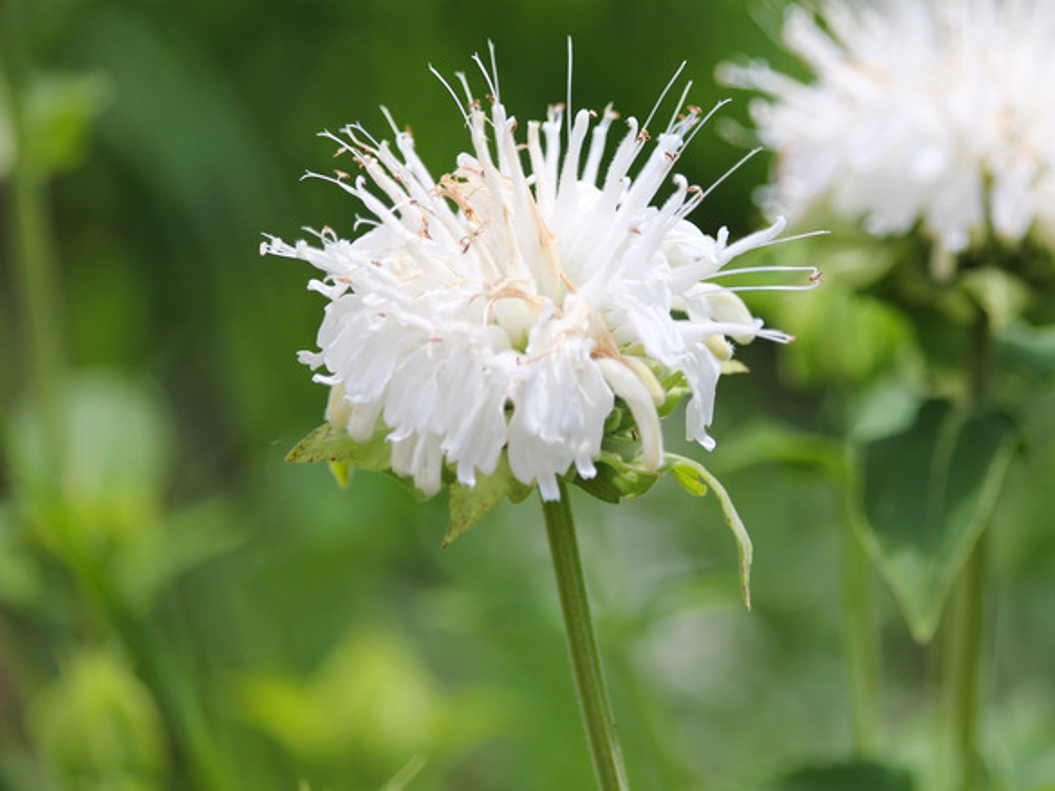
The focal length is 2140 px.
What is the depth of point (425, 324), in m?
0.231
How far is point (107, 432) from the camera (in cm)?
43.2
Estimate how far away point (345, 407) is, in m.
0.238
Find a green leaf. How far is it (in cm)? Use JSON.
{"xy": [933, 501], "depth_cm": 29.7}
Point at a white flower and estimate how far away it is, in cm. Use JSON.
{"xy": [522, 297], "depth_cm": 24.0}
